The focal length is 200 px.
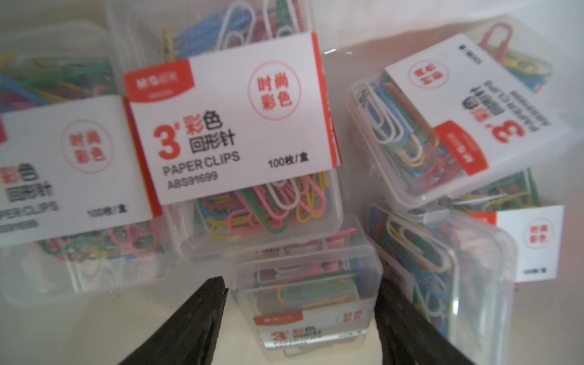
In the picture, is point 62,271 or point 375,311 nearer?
point 62,271

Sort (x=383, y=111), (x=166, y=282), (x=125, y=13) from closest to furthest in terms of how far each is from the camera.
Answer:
(x=125, y=13)
(x=383, y=111)
(x=166, y=282)

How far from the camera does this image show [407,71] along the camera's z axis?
0.074 m

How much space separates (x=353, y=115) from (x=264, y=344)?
93 millimetres

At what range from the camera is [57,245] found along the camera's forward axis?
2.38 inches

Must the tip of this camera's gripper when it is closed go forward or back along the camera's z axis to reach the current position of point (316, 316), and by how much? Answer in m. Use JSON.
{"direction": "back", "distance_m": 0.021}

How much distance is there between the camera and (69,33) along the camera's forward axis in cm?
5.2

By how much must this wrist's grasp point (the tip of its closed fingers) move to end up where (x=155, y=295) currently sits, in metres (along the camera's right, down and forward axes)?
(-0.078, 0.012, 0.019)

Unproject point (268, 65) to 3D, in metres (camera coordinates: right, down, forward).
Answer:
(-0.006, -0.025, 0.049)

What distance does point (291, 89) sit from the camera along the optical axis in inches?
1.96

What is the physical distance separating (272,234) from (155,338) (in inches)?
1.84

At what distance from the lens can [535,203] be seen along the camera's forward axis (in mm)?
87

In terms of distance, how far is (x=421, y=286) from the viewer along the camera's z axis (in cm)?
6.9

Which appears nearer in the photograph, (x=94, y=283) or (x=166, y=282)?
(x=94, y=283)

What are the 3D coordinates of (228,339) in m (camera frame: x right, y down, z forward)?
(-0.041, 0.095, 0.126)

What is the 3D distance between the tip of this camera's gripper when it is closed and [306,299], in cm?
2.6

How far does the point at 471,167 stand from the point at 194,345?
112mm

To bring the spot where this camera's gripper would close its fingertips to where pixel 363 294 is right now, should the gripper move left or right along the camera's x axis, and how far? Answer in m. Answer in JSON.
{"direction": "right", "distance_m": 0.024}

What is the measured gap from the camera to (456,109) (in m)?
0.066

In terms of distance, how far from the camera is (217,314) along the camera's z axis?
9.2 centimetres

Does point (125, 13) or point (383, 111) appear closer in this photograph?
point (125, 13)

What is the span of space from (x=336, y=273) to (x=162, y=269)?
5.8cm

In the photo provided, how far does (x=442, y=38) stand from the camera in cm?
8.1

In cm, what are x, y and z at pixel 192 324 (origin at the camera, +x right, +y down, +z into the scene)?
(-3.7, 5.1, 7.4)

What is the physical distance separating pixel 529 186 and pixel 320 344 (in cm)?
11.0

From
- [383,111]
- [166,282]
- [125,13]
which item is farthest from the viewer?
[166,282]
